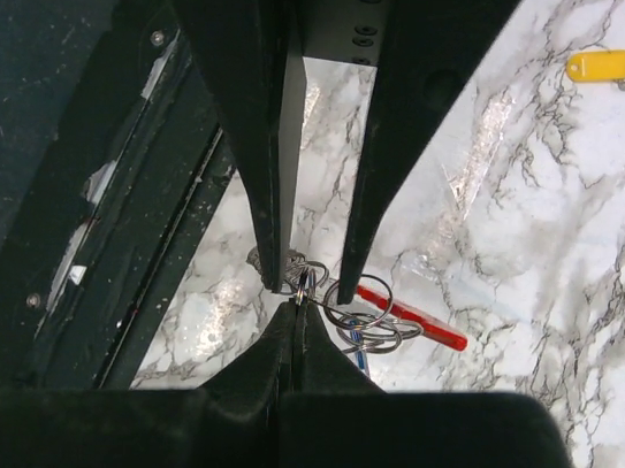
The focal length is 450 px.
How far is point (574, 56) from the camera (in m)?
0.340
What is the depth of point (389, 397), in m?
0.034
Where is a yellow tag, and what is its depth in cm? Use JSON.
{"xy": [600, 64], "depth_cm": 33.7}
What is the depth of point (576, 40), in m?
0.342
